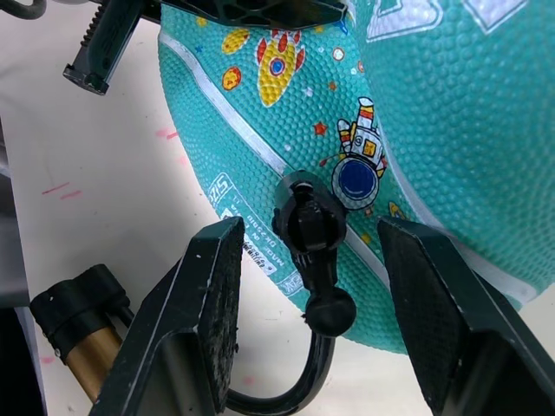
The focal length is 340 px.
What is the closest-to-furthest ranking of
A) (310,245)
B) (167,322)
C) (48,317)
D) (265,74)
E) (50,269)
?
1. (167,322)
2. (310,245)
3. (265,74)
4. (48,317)
5. (50,269)

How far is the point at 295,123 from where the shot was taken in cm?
12.0

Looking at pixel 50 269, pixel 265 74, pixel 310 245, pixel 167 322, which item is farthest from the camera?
pixel 50 269

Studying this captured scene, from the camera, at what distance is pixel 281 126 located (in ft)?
0.399

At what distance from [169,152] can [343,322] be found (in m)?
0.193

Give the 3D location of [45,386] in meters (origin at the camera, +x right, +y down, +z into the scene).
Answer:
(-0.151, 0.118, 0.214)

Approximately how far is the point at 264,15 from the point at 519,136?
0.087 meters

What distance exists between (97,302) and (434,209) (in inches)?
7.69

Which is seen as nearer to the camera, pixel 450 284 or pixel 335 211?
pixel 450 284

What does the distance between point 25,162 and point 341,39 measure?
0.898 ft

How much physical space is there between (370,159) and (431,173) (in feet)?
0.126

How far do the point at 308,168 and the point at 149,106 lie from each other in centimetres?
19.1

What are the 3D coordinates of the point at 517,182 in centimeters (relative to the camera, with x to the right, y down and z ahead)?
(5.2, -0.5, 7.2)

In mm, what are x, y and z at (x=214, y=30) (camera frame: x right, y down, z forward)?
(-26, -70, 134)

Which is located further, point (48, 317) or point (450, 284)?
point (48, 317)

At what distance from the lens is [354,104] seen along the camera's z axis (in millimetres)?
119

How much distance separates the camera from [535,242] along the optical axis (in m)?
0.078

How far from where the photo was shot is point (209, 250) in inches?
3.03

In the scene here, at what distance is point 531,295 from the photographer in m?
0.086

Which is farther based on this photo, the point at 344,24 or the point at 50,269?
the point at 50,269

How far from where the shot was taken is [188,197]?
0.235 meters

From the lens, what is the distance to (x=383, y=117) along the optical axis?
90mm

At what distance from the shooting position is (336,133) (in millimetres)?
120
